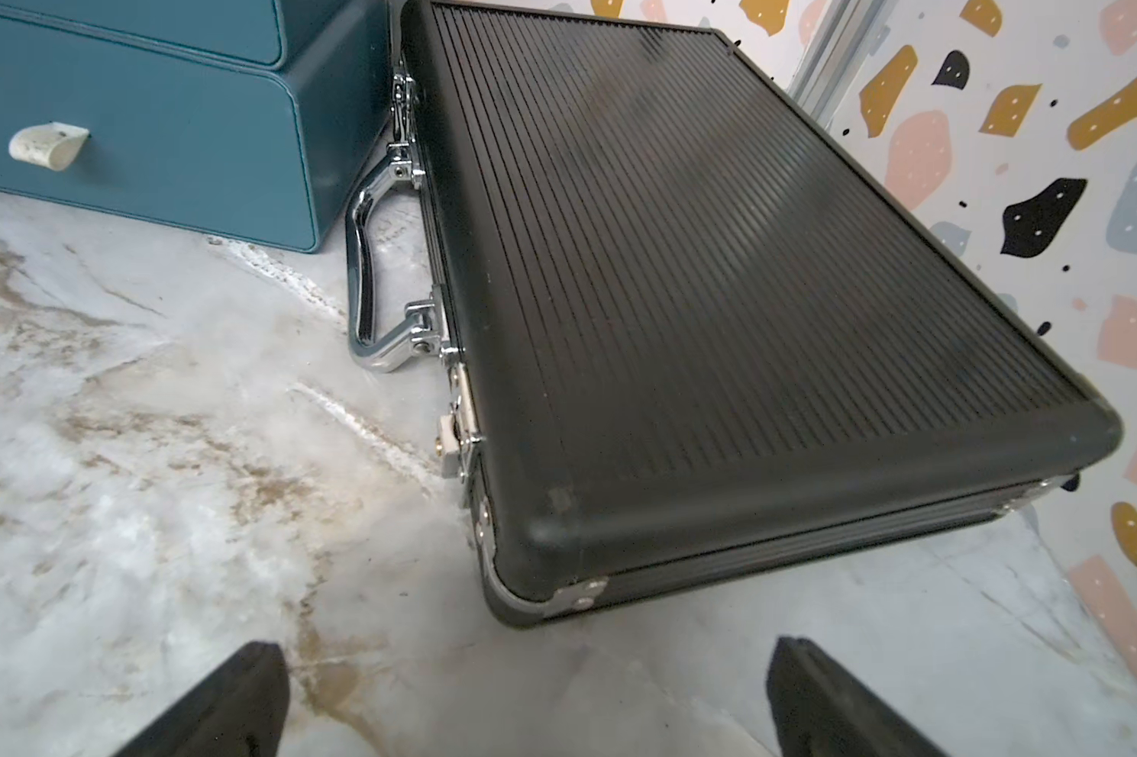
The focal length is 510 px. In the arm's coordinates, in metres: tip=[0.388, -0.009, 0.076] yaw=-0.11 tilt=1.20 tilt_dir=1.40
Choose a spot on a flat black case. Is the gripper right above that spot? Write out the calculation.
Flat black case: at (722, 275)
Going straight down, the gripper lands at: (501, 728)
Gap right in the image ≈ 0.063 m
Gap up in the image ≈ 0.113 m
Image right, in the arm's axes = (cos(yaw), sin(yaw)) = (cos(-0.11), sin(-0.11)) = (0.994, -0.110)
Image up, in the arm's axes = (-sin(yaw), cos(yaw)) = (0.110, 0.994)
Move = gap right × image right + gap up × image up = 0.063 × (0.994, -0.110) + 0.113 × (0.110, 0.994) = (0.075, 0.105) m
Target = tip + move = (0.388, -0.009) + (0.075, 0.105) = (0.463, 0.096) m
Distance to move = √(0.075² + 0.105²) = 0.129 m
Lined up (within 0.02 m)? 0.129 ≥ 0.02, so no
